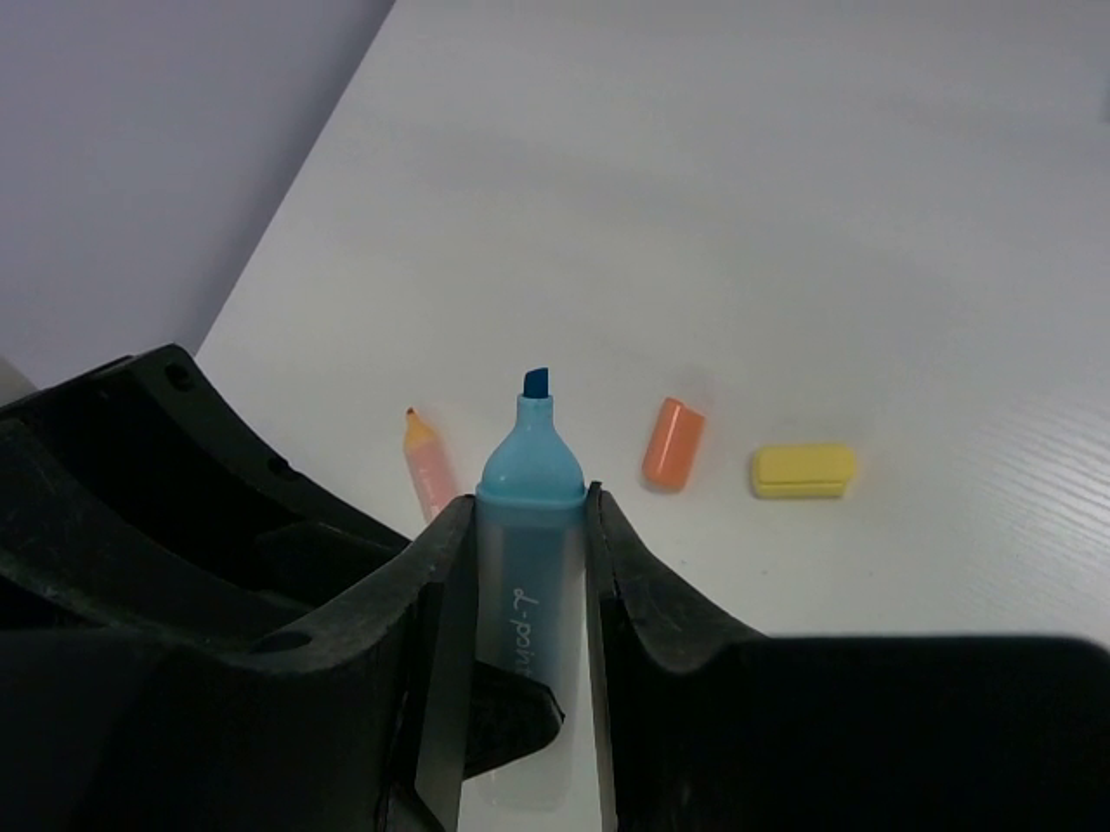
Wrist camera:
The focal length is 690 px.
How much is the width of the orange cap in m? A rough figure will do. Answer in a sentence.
It measures about 0.02 meters.
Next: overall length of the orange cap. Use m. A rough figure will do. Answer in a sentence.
It comes to about 0.04 meters.
